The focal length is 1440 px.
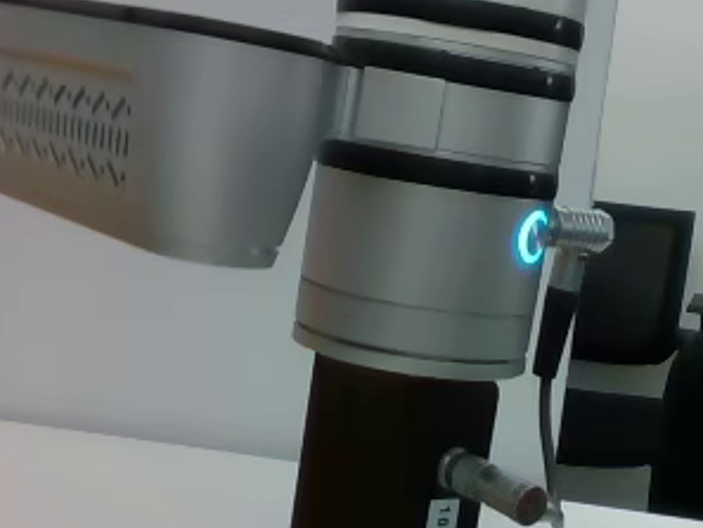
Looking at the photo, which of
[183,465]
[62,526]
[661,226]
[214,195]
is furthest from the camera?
[661,226]

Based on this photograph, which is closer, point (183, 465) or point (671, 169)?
point (183, 465)

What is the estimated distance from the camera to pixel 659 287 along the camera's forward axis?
2.590 metres

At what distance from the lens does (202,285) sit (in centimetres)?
82.6

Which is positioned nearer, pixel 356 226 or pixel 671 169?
pixel 356 226

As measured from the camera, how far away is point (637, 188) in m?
2.633

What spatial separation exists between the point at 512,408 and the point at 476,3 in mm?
528

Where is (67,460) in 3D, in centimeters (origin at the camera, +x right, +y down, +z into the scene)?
(-15.0, 10.5, 77.5)

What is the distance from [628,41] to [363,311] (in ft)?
7.837

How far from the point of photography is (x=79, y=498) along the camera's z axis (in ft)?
2.337

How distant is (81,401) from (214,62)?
584mm

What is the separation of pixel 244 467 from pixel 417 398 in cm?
50.3

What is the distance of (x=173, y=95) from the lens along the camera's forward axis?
29.2cm

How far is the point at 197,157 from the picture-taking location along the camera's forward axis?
29.4 centimetres

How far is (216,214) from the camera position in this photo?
0.974 ft

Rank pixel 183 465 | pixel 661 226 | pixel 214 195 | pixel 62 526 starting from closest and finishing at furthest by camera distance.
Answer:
pixel 214 195, pixel 62 526, pixel 183 465, pixel 661 226

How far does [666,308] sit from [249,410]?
1875mm

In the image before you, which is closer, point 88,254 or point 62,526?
point 62,526

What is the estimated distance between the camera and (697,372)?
123.0 cm

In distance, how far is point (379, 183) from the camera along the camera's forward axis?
0.987ft

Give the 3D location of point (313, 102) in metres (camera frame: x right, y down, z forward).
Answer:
(-0.008, -0.033, 0.303)

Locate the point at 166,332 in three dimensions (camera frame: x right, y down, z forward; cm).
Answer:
(-10.5, 4.0, 83.3)
